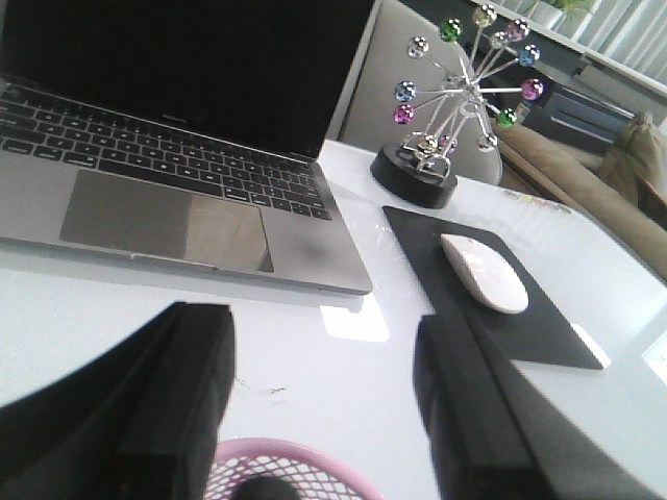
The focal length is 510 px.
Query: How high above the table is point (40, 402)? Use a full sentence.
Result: Measured up from the table, point (40, 402) is at 16cm.
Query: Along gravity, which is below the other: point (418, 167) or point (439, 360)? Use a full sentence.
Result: Of point (418, 167) and point (439, 360), point (418, 167) is lower.
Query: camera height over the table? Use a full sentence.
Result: The camera is 23cm above the table.
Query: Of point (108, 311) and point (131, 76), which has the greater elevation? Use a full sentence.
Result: The one that's higher is point (131, 76).
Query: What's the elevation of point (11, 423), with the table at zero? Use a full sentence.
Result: Measured up from the table, point (11, 423) is at 16cm.
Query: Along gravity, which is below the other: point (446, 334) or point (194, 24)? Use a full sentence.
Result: Of point (446, 334) and point (194, 24), point (194, 24) is lower.
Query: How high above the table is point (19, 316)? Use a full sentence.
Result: Measured up from the table, point (19, 316) is at 0cm.
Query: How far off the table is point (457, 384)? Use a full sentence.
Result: Measured up from the table, point (457, 384) is at 17cm.
